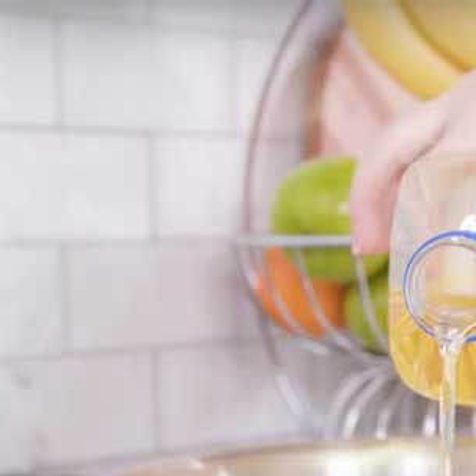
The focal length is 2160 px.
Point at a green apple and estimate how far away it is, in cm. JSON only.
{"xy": [321, 216], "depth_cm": 116.3}
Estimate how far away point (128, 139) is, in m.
1.209
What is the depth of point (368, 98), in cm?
125.2
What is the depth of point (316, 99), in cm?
128.2
